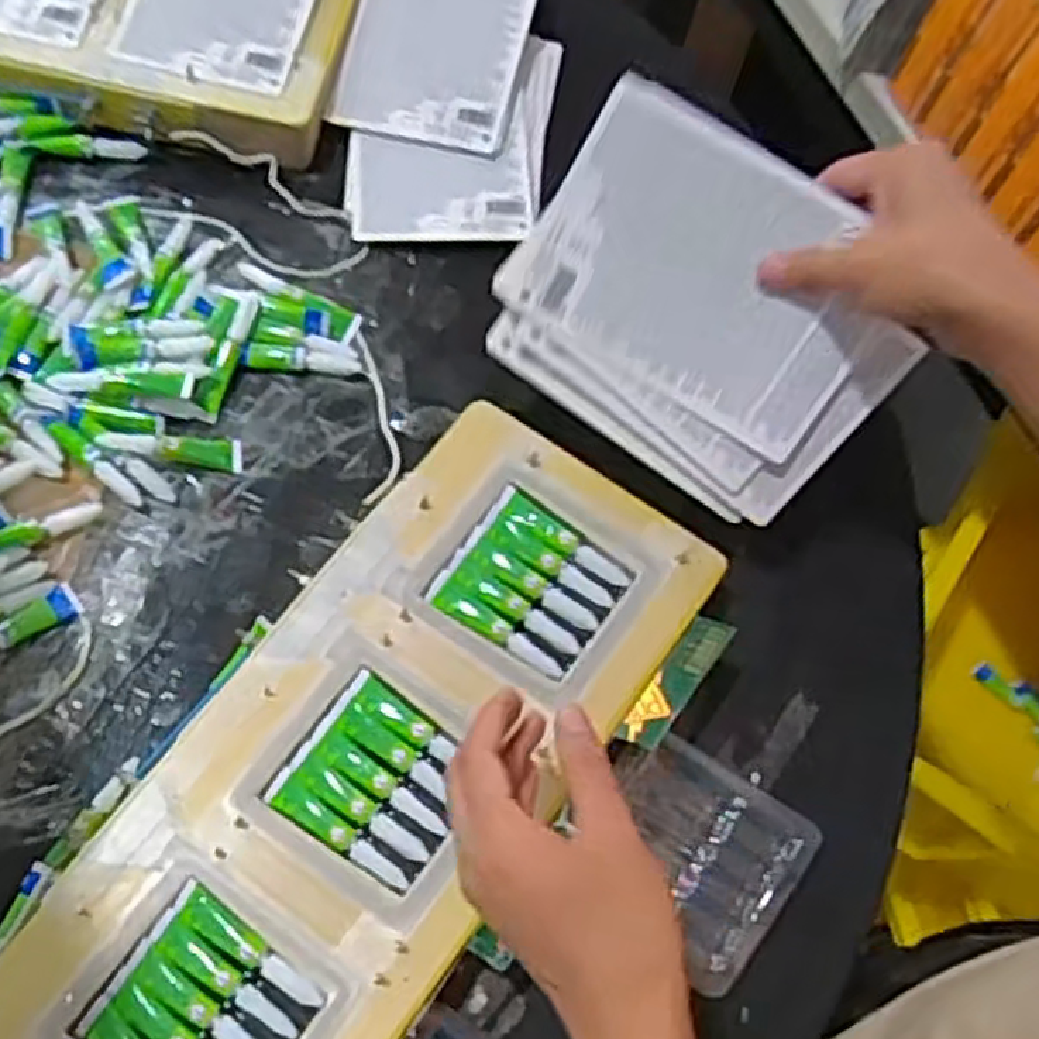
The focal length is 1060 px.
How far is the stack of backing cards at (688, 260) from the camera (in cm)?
53.7
